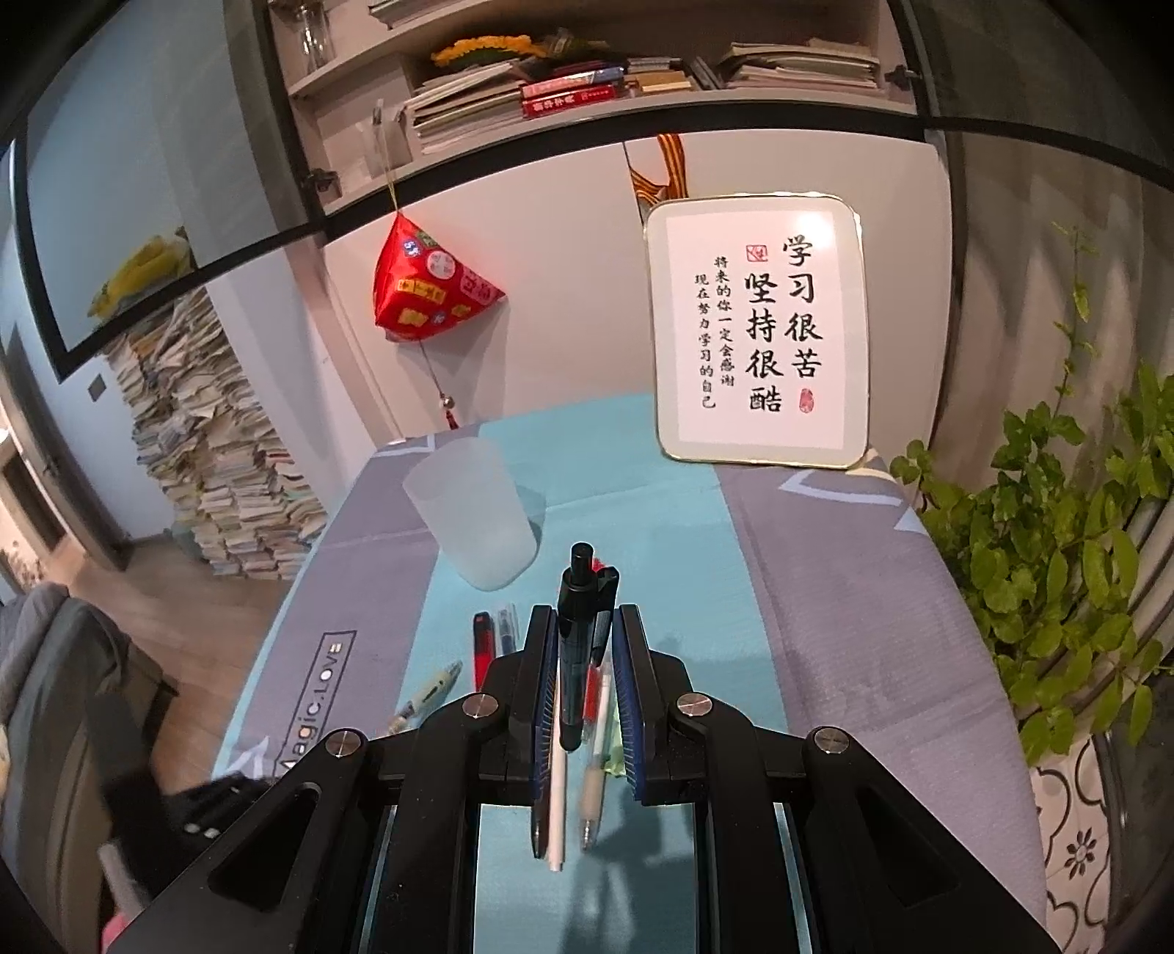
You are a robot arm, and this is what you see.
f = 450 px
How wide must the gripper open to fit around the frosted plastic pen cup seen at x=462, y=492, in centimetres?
~7.0 centimetres
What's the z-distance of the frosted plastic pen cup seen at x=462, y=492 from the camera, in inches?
~11.4 inches
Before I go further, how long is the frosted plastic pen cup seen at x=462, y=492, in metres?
~0.115 metres
